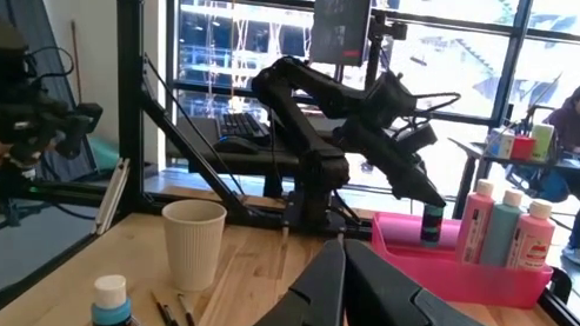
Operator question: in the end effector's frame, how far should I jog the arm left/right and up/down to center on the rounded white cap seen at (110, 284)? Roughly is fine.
19 cm left, 15 cm down.
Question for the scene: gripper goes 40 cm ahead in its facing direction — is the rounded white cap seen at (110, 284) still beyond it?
no
